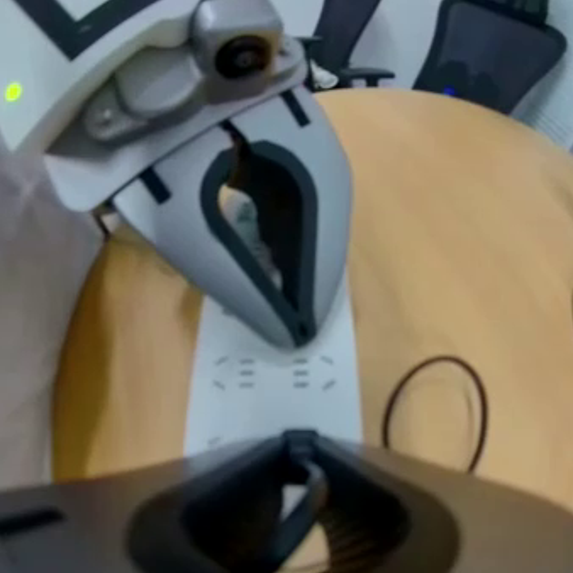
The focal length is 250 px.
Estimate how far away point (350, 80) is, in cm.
98.0
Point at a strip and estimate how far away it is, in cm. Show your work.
Position in the image: (260, 380)
Edge pixels: (194, 370), (355, 357)
Size in the image = sqrt((355 - 194)^2 + (370 - 357)^2) = 162 px
Actual size: about 9.1 cm
Distance = focal length * actual size / size in the image = 250 * 9.1 / 162 = 14.0 cm
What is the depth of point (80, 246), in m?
0.191
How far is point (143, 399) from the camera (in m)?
0.154
